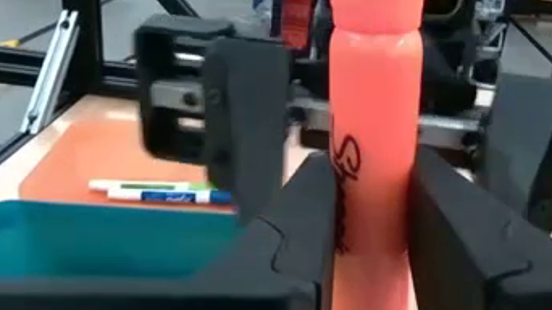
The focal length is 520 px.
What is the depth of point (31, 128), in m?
0.563
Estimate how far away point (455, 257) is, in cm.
6.9
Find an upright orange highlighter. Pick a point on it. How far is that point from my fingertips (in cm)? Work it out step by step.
Where the fingertips would meet: pixel (362, 170), depth: about 10.9 cm
Upright orange highlighter: pixel (372, 49), depth: about 8.5 cm
Forward = object depth - fingertip depth = 8.5 - 10.9 = -2.4 cm
Right of the fingertips: about -0.1 cm
Down from the fingertips: about -2.4 cm
Straight-line distance = sqrt(forward^2 + right^2 + down^2) = sqrt((-2.4)^2 + (-0.1)^2 + (-2.4)^2) = 3.4 cm
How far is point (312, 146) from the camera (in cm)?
20.0
